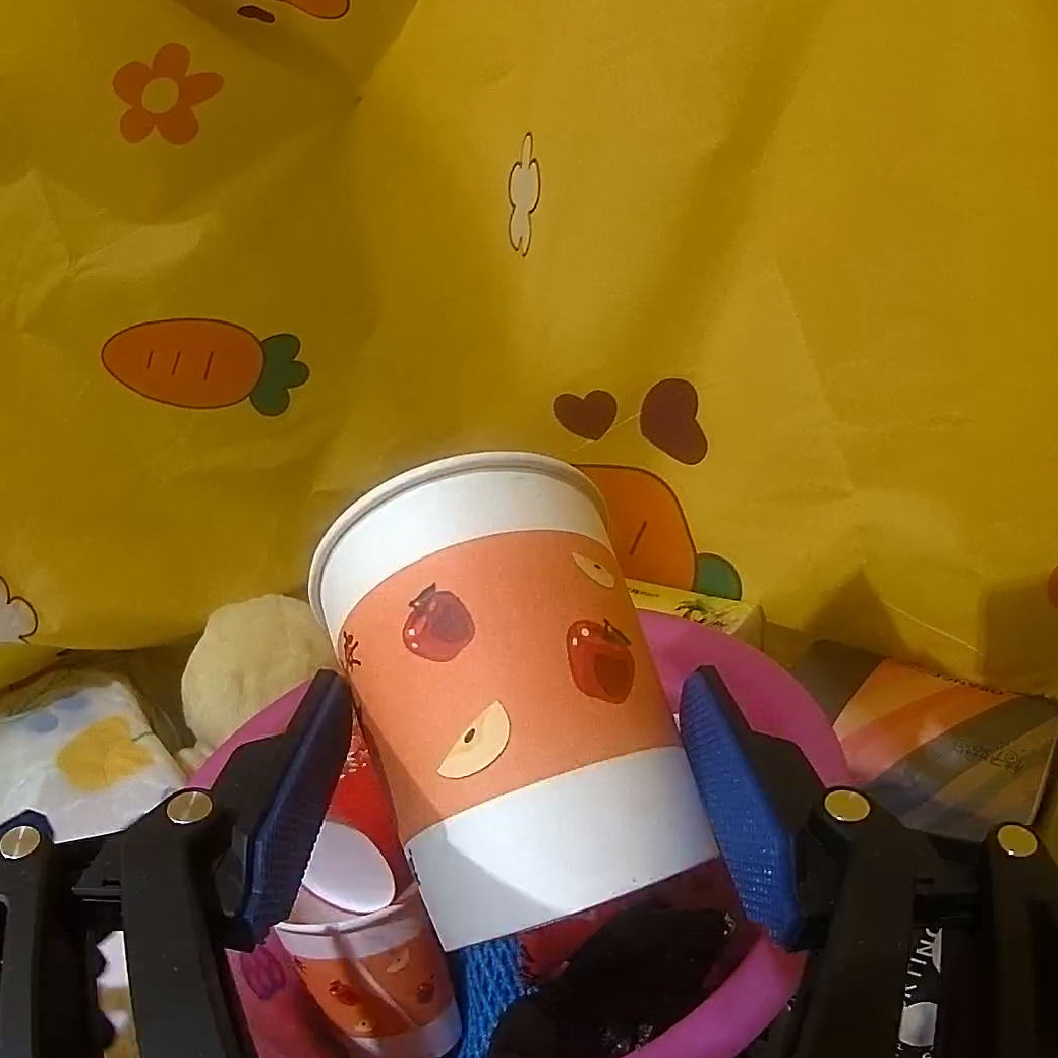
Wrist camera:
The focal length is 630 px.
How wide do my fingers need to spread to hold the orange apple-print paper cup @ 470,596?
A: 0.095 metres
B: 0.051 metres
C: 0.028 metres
B: 0.051 metres
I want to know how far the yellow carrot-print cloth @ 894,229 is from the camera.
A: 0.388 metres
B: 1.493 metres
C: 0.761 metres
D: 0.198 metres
D: 0.198 metres
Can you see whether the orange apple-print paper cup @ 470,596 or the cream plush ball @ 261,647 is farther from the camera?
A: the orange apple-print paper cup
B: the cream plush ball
B: the cream plush ball
